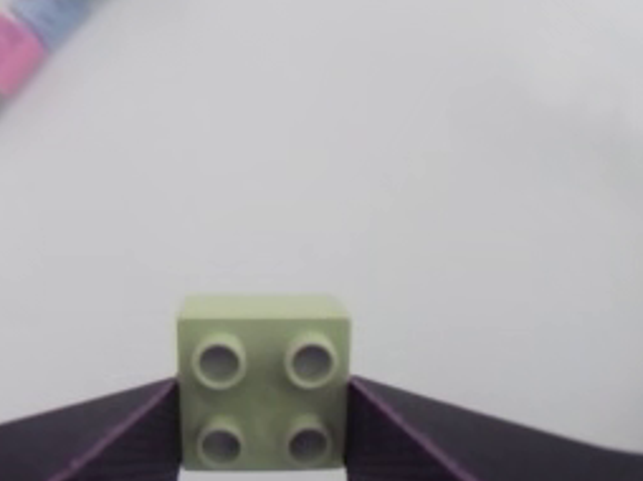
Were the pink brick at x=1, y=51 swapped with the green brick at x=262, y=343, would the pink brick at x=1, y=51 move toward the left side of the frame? No
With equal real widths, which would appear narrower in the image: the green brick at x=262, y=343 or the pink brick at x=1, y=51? The pink brick
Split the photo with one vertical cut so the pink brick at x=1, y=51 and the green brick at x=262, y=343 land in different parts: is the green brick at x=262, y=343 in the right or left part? Right
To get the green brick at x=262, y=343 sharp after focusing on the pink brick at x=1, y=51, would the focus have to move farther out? No
